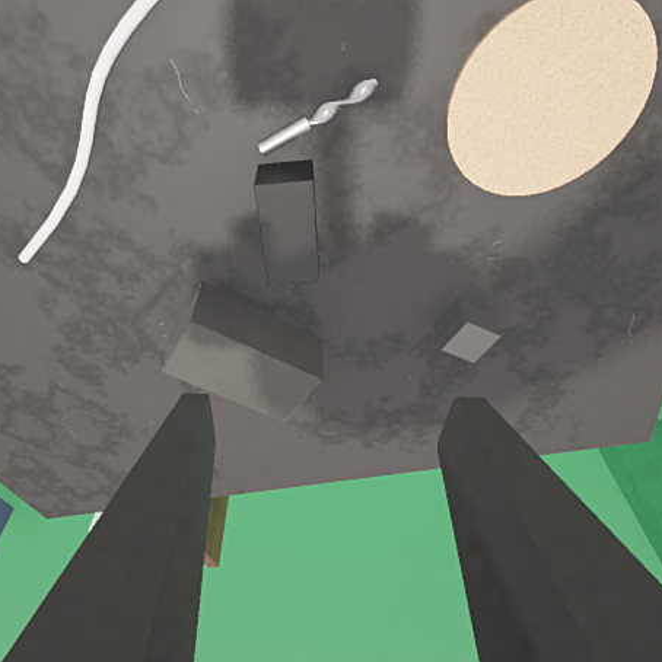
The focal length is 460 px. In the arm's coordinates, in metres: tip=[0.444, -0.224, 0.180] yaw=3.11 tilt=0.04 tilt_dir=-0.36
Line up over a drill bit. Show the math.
Drill bit: pixel (315, 117)
Spot straight below the gripper: (316, 122)
Error right in the picture: about -0.001 m
Error up in the picture: about 0.002 m
Picture right, in the arm's axes = (cos(yaw), sin(yaw)) = (cos(3.11), sin(3.11)) = (-1.000, 0.032)
Picture up, in the arm's axes = (-sin(yaw), cos(yaw)) = (-0.032, -1.000)
Move = error right * picture right + error up * picture up = -0.001 * (-1.000, 0.032) + 0.002 * (-0.032, -1.000) = (0.001, -0.002) m
Target = tip + move = (0.444, -0.224) + (0.001, -0.002) = (0.445, -0.226) m
Length of the move = sqrt(0.001^2 + (-0.002)^2) = 0.002 m
Lined up before the move (within 0.02 m)? 0.002 < 0.02, so yes
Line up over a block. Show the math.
Block: pixel (287, 220)
Spot straight below the gripper: (316, 122)
Error right in the picture: about -0.015 m
Error up in the picture: about -0.046 m
Picture right, in the arm's axes = (cos(yaw), sin(yaw)) = (cos(3.11), sin(3.11)) = (-1.000, 0.032)
Picture up, in the arm's axes = (-sin(yaw), cos(yaw)) = (-0.032, -1.000)
Move = error right * picture right + error up * picture up = -0.015 * (-1.000, 0.032) + (-0.046) * (-0.032, -1.000) = (0.016, 0.046) m
Target = tip + move = (0.444, -0.224) + (0.016, 0.046) = (0.460, -0.178) m
Length of the move = sqrt(0.016^2 + 0.046^2) = 0.049 m
Lined up before the move (within 0.02 m)? 0.049 >= 0.02, so no
